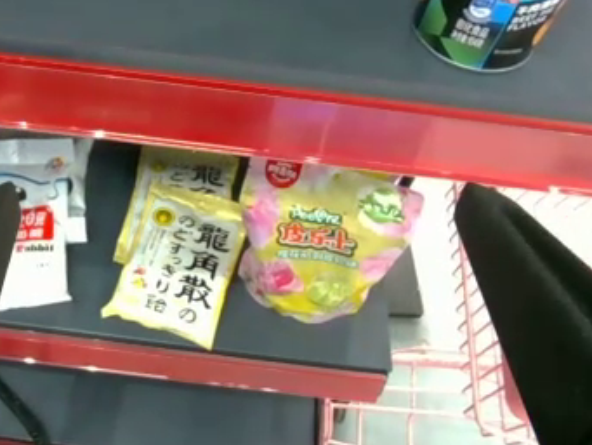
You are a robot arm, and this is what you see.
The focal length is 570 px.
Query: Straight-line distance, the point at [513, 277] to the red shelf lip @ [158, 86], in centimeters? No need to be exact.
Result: Best guess: 22 cm.
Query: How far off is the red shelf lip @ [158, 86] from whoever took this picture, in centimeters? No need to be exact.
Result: Around 29 cm.
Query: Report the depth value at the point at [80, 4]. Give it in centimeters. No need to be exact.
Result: Somewhere near 30 cm.
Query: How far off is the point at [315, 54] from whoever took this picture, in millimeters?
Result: 310 mm or so.
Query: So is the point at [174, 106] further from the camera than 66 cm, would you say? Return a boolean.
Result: false
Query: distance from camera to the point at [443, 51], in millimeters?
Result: It's roughly 326 mm from the lens.
